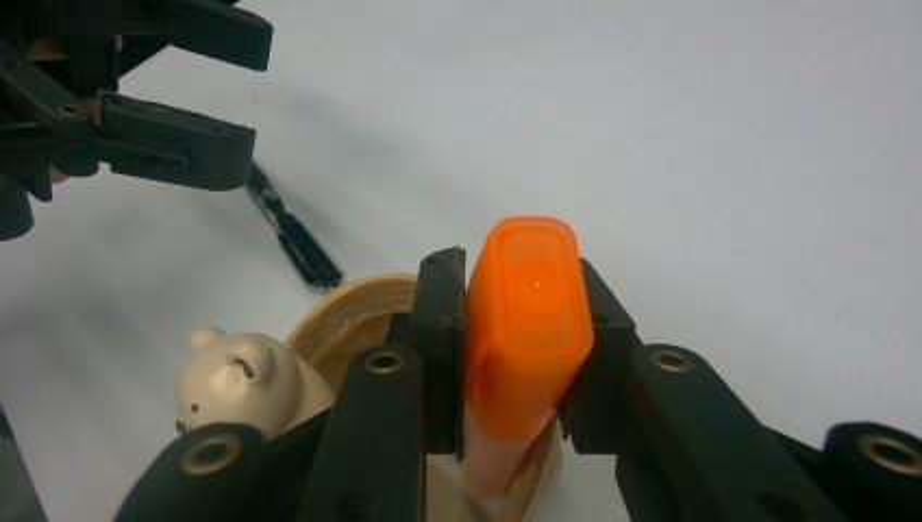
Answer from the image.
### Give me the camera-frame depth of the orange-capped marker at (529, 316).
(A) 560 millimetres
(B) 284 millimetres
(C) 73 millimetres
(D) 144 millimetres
C

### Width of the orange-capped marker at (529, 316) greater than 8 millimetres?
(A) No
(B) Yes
B

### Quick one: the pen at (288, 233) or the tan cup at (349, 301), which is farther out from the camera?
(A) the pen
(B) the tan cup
A

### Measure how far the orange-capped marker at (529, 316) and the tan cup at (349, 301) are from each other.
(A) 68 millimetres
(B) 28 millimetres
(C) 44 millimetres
A

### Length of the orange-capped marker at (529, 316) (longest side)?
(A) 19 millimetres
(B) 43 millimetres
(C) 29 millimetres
B

